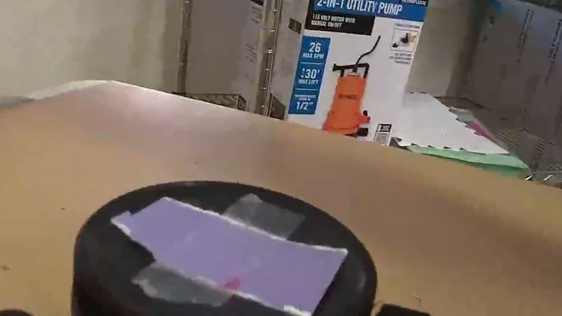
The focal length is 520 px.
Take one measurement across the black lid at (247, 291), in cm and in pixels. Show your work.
True span ≈ 6.3 cm
Endpoints: (74, 268), (371, 308)
Span in pixels = √((371 − 74)² + (308 − 268)²) = 300 px
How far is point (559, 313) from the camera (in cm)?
24.8
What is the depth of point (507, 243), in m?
0.309
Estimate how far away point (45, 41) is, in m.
1.059
